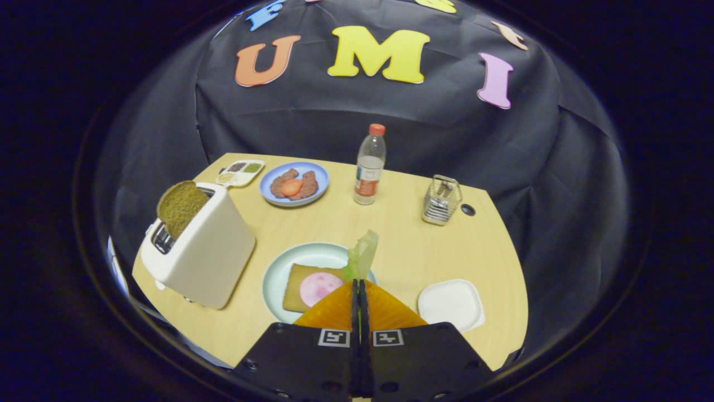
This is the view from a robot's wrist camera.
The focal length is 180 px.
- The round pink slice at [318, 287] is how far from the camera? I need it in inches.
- Looking through the camera, the round pink slice at [318, 287] is about 10.0 in away.
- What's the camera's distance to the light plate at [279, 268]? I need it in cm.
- The camera is separated from the light plate at [279, 268] by 28.9 cm.
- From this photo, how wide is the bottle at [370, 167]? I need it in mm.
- To grasp the bottle at [370, 167], the gripper must open about 62 mm.
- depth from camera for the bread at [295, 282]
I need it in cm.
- In camera coordinates, the bread at [295, 282] has a depth of 25.8 cm.
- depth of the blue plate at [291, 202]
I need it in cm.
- The camera is separated from the blue plate at [291, 202] by 41.6 cm.
